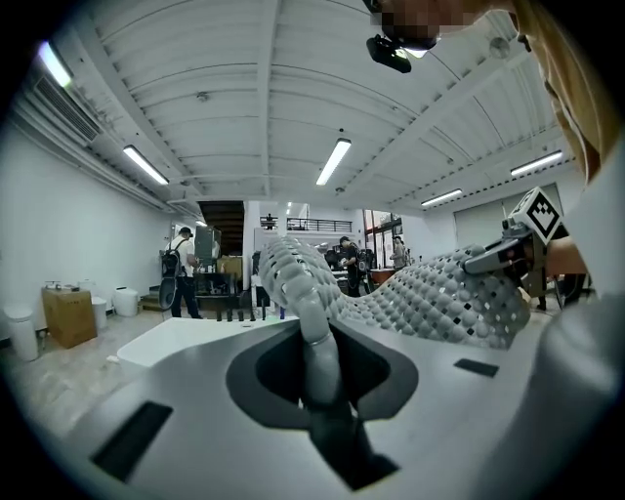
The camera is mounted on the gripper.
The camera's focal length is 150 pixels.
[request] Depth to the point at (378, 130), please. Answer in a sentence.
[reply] The point at (378, 130) is at a depth of 1.63 meters.
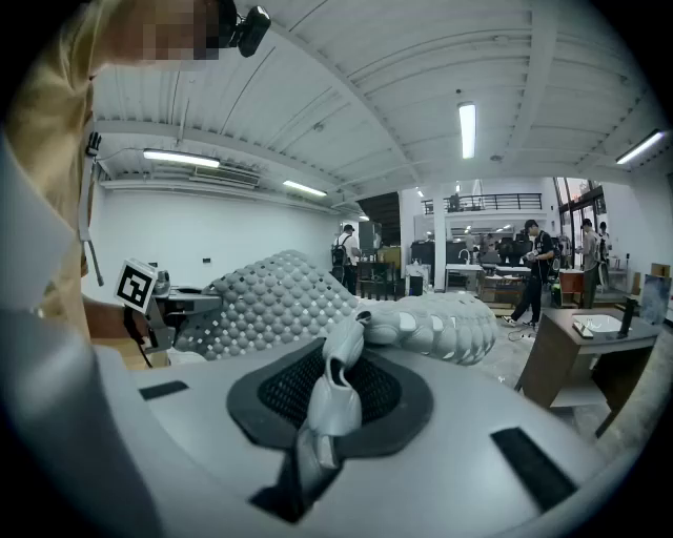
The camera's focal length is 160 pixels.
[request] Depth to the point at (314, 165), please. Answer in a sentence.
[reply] The point at (314, 165) is at a depth of 2.93 meters.
